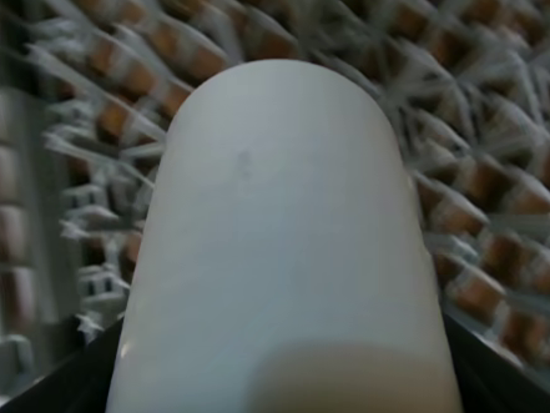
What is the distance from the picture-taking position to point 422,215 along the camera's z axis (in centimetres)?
30.0

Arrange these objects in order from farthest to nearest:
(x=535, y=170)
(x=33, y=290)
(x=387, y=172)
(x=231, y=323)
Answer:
(x=535, y=170) > (x=33, y=290) > (x=387, y=172) > (x=231, y=323)

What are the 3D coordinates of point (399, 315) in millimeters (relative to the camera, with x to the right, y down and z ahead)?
(21, 18, 69)

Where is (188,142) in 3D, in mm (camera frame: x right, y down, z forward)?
(-20, -15, 93)

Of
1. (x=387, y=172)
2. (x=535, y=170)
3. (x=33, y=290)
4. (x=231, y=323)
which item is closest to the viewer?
(x=231, y=323)

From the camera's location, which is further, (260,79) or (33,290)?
(33,290)

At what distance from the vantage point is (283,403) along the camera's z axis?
57 millimetres

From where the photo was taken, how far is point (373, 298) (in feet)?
0.223

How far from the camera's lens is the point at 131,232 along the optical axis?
1.001ft

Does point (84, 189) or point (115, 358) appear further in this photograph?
point (84, 189)

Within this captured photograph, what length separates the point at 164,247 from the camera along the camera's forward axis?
0.259 feet

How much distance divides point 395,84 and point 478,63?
2.45 inches

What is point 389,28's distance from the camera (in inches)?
11.70

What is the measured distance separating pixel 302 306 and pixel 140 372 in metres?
0.029

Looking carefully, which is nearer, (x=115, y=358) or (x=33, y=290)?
(x=115, y=358)

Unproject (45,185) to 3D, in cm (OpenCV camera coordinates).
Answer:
(-16.3, -1.5, 28.6)

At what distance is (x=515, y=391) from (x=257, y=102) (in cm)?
7.2

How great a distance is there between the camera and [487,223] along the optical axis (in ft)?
0.975

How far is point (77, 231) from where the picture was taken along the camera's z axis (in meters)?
0.310

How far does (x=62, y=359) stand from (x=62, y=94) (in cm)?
19.8

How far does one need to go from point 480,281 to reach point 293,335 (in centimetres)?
27.9

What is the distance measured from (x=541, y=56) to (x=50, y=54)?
370 millimetres

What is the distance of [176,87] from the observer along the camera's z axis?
1.011 feet
